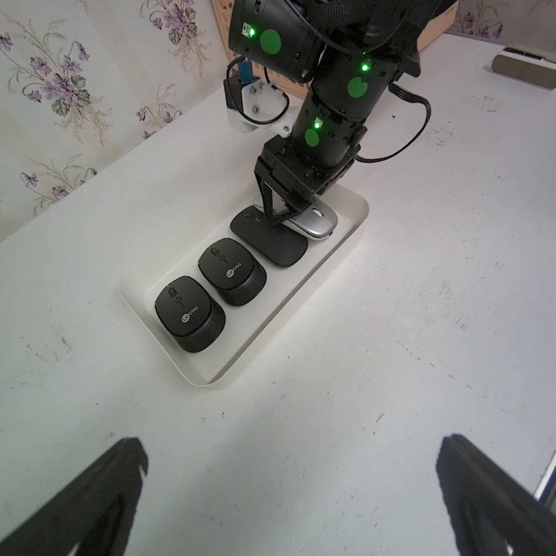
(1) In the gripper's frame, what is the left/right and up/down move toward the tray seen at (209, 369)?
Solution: Left 3.5 inches / down 5.8 inches
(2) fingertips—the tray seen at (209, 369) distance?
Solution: 10.2 inches
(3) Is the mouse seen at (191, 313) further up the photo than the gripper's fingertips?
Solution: Yes
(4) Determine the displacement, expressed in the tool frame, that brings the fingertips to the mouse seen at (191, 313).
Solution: Left 4.3 inches / down 3.9 inches / forward 8.7 inches
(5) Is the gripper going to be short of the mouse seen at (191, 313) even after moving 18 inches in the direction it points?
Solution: No
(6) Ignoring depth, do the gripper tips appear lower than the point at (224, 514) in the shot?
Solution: No
